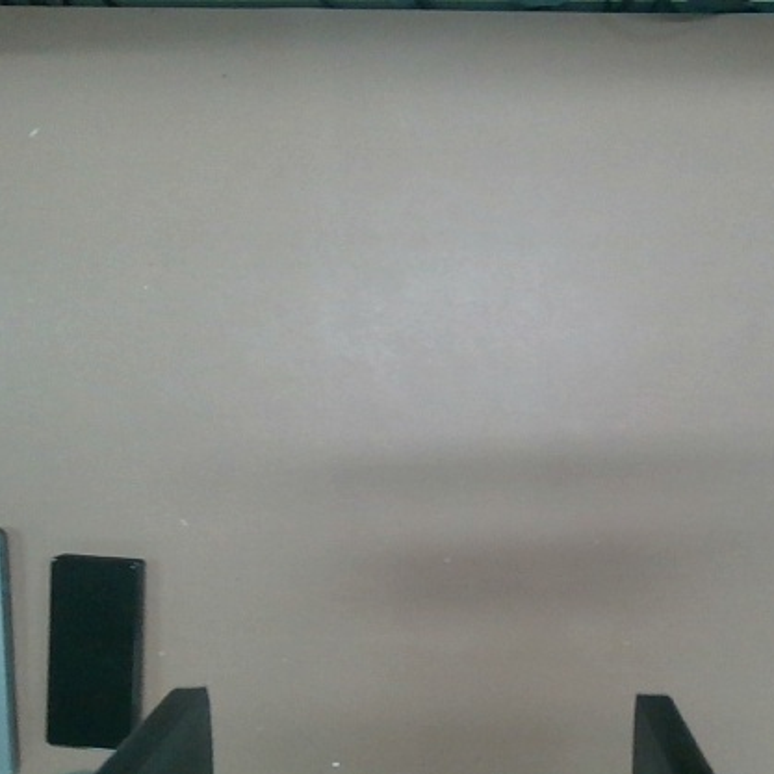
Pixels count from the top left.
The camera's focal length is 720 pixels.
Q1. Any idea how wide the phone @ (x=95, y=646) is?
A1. Best guess: 2.9 inches.

